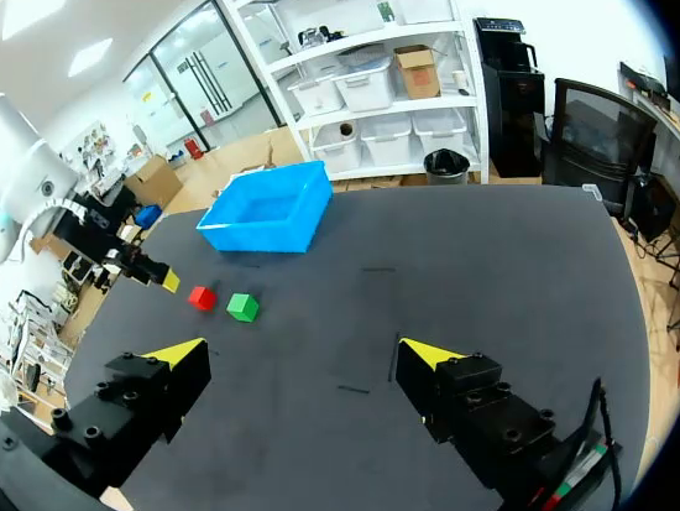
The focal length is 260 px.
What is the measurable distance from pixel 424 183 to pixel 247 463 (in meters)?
1.644

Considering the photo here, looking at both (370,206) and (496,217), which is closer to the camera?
(496,217)

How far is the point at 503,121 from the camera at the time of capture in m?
1.147

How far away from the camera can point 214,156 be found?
131.85 inches

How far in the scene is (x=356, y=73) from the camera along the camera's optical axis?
1.062 meters

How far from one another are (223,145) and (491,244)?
4400 millimetres

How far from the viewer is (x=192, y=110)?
3282 mm

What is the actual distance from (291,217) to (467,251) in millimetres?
251

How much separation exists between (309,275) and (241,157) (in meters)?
2.980

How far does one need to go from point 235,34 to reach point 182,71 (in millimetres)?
1121

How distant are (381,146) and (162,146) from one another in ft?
14.914

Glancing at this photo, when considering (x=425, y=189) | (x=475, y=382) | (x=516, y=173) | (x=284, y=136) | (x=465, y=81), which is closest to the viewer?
(x=475, y=382)

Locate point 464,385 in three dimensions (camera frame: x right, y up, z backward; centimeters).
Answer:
(4.3, -4.4, -7.4)

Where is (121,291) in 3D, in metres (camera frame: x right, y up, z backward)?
(-0.598, -0.104, -0.533)

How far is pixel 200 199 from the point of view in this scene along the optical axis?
243.1 centimetres

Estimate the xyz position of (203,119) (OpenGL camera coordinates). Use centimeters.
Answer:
(-215.7, 221.8, -339.4)

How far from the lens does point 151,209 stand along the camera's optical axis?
8.595ft

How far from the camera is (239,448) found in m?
0.228

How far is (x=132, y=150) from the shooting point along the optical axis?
318.8cm

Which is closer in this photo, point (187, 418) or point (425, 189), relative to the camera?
point (187, 418)

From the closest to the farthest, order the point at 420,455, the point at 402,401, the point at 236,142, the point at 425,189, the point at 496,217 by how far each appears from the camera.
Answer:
the point at 420,455 → the point at 402,401 → the point at 496,217 → the point at 425,189 → the point at 236,142

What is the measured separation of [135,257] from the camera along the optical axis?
245mm

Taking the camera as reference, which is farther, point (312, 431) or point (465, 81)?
point (465, 81)
